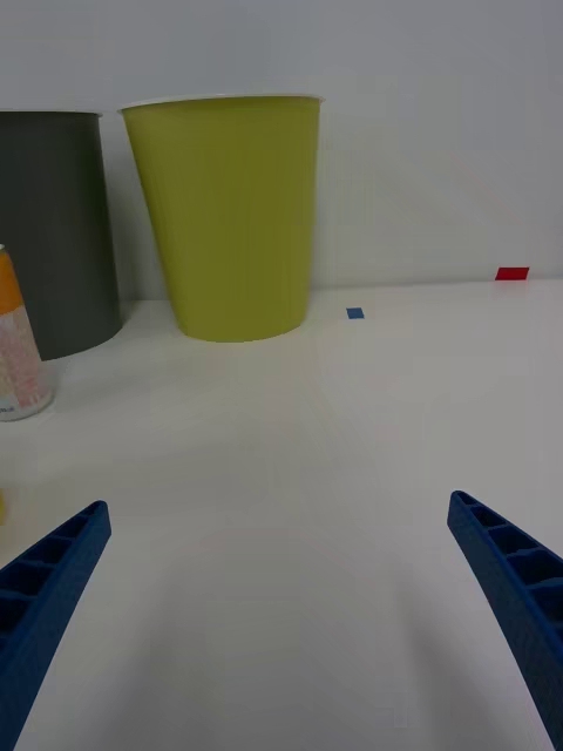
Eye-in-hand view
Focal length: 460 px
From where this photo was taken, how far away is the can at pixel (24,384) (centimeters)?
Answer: About 36.4 cm from the camera.
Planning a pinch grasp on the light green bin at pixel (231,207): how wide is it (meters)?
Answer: The light green bin at pixel (231,207): about 0.166 m.
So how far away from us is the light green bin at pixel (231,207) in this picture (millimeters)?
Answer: Around 425 mm.
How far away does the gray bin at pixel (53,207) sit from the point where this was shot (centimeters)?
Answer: It's 42.5 cm away.
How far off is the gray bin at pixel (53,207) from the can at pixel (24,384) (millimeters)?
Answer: It's about 175 mm.
